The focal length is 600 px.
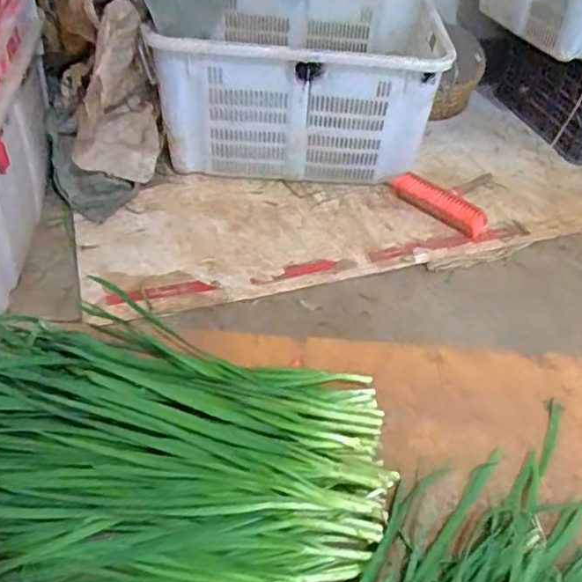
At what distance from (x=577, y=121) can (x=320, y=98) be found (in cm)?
79.1

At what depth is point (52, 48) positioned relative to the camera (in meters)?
1.318

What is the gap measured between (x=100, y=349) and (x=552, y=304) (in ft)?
3.270

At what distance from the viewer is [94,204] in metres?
1.382

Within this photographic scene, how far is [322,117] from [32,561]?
1.091 metres

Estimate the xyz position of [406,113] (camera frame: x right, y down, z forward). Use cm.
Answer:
(26.9, -41.4, 134.5)

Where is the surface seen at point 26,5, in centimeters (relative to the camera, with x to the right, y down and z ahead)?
(-52.1, -56.7, 119.5)

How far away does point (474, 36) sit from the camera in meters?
1.847

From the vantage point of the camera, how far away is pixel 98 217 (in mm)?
1397

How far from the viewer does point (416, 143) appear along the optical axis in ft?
4.661

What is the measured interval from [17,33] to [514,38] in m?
1.359

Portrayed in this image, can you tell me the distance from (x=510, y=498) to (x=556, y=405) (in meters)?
0.130

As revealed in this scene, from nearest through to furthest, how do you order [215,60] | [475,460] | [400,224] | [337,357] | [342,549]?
1. [342,549]
2. [475,460]
3. [337,357]
4. [215,60]
5. [400,224]

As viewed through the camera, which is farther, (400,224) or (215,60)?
(400,224)

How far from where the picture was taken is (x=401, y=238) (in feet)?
4.428

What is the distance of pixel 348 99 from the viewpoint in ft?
4.336

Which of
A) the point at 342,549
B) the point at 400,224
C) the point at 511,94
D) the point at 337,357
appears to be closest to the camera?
the point at 342,549

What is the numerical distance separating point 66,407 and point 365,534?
280 millimetres

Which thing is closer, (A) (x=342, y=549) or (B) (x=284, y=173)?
(A) (x=342, y=549)

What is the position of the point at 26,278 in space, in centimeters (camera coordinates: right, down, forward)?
(-51.1, -2.8, 121.2)

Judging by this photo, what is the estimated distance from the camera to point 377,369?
65.7 cm

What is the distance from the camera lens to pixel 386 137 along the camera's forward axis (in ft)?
4.545

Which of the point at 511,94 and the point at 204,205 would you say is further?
the point at 511,94
